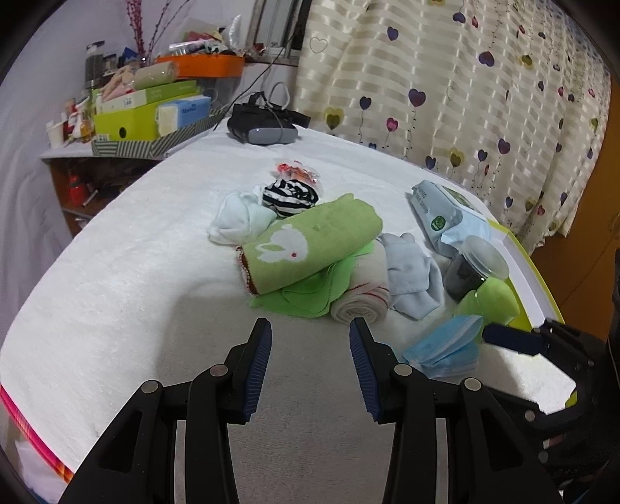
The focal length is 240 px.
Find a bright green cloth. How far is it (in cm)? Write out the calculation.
Pixel: (295, 247)
Edge pixels: (243, 271), (374, 212)
Size in the image = sqrt((374 - 243)**2 + (271 - 212)**2) = 144 px
Physical size ~ 10.6 cm
Distance = focal length * physical size / size in the image = 240 * 10.6 / 144 = 17.7 cm
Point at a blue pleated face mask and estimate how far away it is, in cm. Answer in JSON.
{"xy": [448, 352], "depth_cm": 15.2}
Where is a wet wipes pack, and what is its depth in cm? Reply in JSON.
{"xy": [448, 217], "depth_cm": 28.0}
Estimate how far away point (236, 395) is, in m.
0.07
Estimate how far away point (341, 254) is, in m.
0.17
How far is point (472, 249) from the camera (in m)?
0.21
